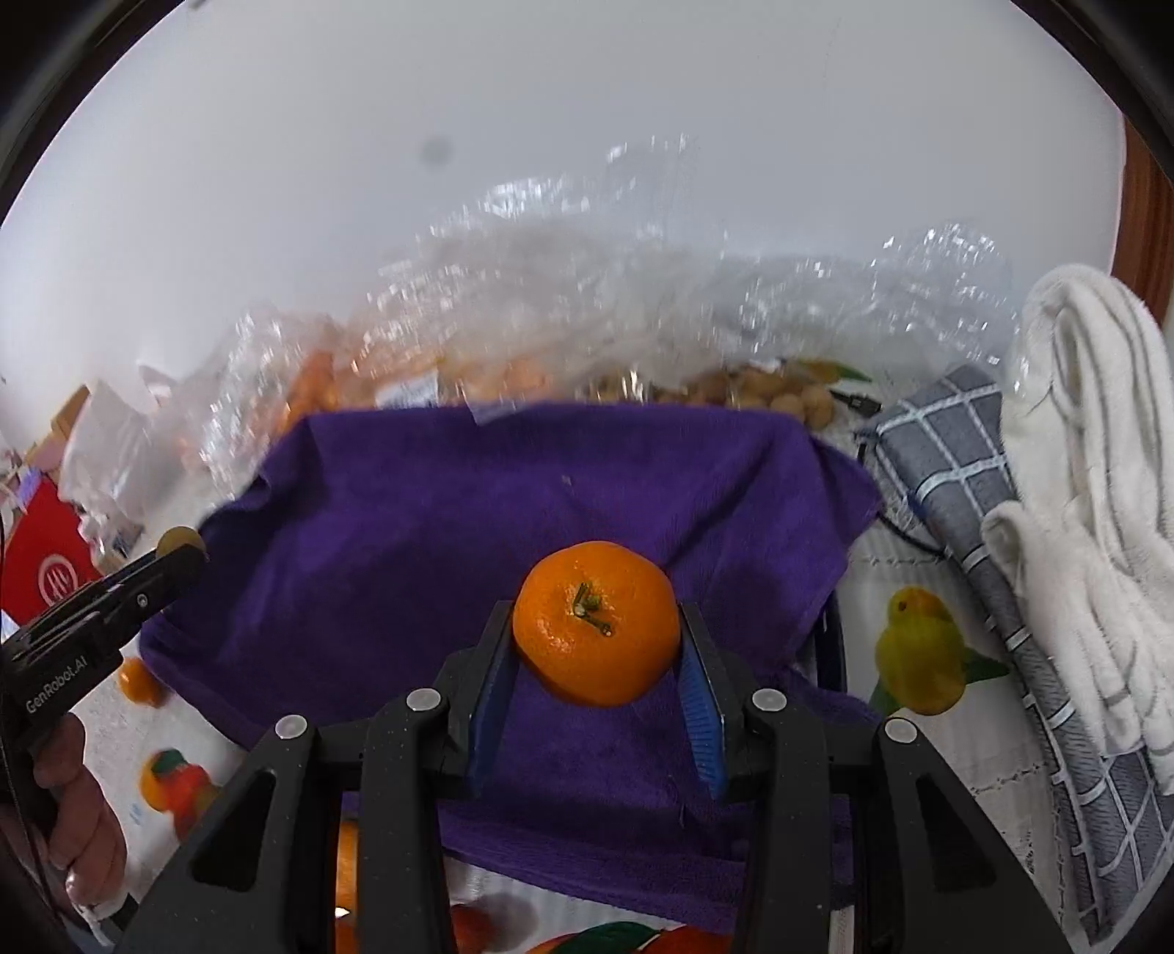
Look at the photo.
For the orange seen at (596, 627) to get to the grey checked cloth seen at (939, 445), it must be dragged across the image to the right.
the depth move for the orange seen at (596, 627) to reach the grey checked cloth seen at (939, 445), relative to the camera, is farther
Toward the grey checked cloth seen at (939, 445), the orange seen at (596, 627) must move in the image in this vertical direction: up.
